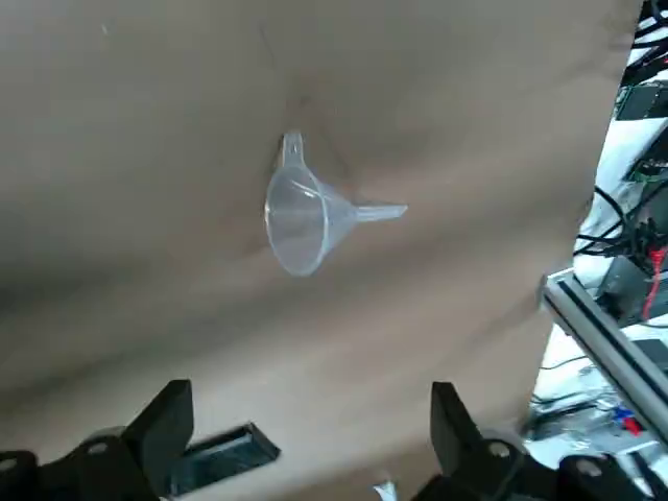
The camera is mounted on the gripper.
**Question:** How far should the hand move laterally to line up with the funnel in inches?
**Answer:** 0.8 inches left, more or less.

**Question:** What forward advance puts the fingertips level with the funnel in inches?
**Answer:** About 9.1 inches, forward only.

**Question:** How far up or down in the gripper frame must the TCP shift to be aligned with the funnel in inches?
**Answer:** Should be 2.2 inches up.

